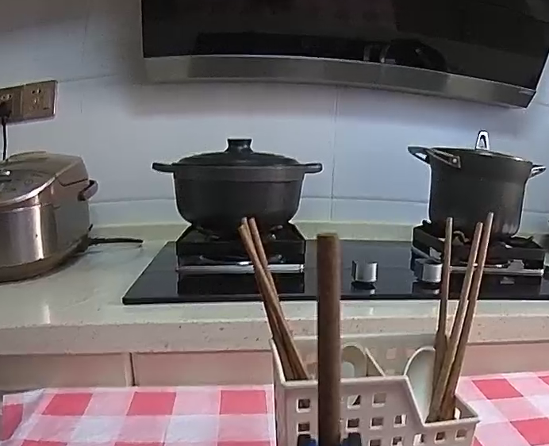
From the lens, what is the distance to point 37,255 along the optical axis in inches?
31.65

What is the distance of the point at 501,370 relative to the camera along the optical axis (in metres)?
0.627

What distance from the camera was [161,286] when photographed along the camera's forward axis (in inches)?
27.70

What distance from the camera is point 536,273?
83.7 centimetres

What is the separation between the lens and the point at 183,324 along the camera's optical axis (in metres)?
0.577

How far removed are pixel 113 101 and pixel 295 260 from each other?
0.637 metres

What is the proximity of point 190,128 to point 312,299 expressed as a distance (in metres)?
0.634

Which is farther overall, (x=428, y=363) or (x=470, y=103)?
(x=470, y=103)

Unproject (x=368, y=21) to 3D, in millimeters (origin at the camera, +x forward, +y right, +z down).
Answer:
(976, 185, -439)

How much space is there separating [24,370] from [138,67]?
2.541ft

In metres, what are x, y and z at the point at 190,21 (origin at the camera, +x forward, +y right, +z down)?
(0.958, -0.181, -0.427)

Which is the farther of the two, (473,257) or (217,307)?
(217,307)

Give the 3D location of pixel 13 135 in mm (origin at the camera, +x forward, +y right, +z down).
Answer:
(1109, -658, -251)

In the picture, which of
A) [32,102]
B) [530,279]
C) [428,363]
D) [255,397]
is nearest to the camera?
[428,363]

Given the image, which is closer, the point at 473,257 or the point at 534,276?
the point at 473,257

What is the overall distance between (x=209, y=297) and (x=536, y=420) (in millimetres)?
454

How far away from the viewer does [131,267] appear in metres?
0.872

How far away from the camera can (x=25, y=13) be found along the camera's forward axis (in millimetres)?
1069

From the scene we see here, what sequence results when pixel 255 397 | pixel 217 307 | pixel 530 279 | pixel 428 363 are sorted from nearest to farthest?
pixel 428 363 → pixel 255 397 → pixel 217 307 → pixel 530 279

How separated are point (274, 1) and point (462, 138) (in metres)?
0.588

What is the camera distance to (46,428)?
0.495 metres

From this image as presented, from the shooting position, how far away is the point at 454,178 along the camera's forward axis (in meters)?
0.865

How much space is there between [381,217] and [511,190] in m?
0.409
